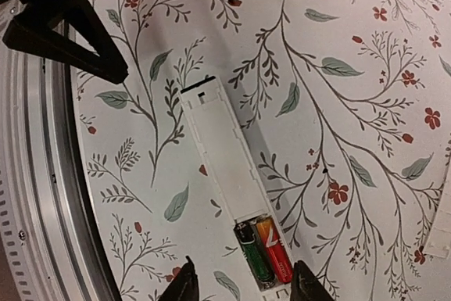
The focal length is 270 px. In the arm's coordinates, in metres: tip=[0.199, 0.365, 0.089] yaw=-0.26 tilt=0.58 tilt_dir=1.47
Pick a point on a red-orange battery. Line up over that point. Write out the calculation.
Red-orange battery: pixel (266, 227)
Spot straight below the gripper: (254, 238)
Error right in the image ≈ 0.007 m
Error up in the image ≈ 0.005 m
Image right, in the arm's axes = (cos(yaw), sin(yaw)) = (cos(-0.26), sin(-0.26)) = (0.966, -0.257)
Image up, in the arm's axes = (-sin(yaw), cos(yaw)) = (0.257, 0.966)
Move = error right · image right + error up · image up = 0.007 · (0.966, -0.257) + 0.005 · (0.257, 0.966) = (0.008, 0.003) m
Goal = tip + move = (0.199, 0.365) + (0.008, 0.003) = (0.207, 0.368) m
Distance to move = √(0.008² + 0.003²) = 0.009 m
Already lined up (within 0.02 m)? 0.009 < 0.02, so yes
